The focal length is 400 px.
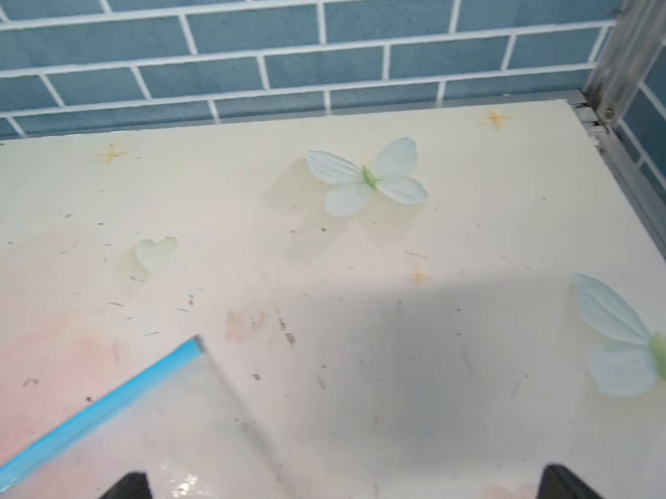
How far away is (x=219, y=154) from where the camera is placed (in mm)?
384

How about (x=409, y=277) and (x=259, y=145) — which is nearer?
(x=409, y=277)

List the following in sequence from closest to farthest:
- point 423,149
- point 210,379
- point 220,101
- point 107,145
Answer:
point 210,379 < point 423,149 < point 107,145 < point 220,101

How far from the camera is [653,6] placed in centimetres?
35.7

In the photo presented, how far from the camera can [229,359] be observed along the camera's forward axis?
265 millimetres

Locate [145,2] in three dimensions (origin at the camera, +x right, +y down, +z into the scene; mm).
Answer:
(-164, -202, 357)

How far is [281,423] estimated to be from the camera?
0.785 feet

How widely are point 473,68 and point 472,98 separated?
0.106 ft

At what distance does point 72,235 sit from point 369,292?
0.254 meters

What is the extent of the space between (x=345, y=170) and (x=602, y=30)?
289mm

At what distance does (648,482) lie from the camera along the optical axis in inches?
8.27

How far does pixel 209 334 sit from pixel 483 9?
0.362m

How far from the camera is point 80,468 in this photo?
231 mm

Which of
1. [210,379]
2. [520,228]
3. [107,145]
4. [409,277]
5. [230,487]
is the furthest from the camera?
[107,145]

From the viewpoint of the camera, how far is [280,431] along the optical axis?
9.30 inches

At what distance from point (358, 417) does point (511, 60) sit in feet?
1.214

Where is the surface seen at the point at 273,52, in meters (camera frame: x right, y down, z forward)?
(-0.058, -0.180, 0.396)

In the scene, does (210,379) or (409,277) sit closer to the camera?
(210,379)

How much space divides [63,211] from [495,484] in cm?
38.7

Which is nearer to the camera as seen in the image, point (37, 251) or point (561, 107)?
point (37, 251)

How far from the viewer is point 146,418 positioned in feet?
0.805

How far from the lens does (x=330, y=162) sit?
1.213 ft

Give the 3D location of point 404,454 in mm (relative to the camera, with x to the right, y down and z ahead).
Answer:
(42, 111, 225)
